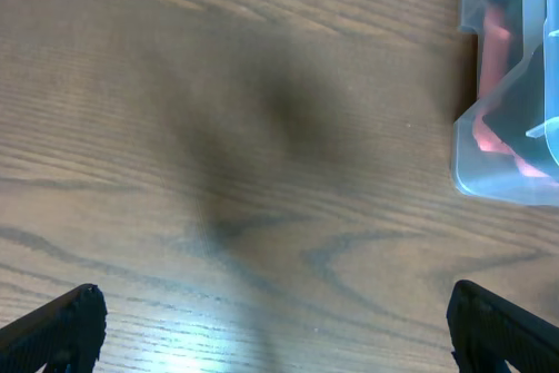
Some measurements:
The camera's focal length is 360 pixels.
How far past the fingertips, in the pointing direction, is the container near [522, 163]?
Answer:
I'd say 15.0 cm.
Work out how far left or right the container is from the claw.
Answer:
17.2 cm to the right, roughly.
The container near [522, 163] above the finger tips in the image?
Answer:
Yes.
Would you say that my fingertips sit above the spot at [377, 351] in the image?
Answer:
Yes.
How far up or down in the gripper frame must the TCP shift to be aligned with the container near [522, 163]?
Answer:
The gripper should go 2.8 cm down.
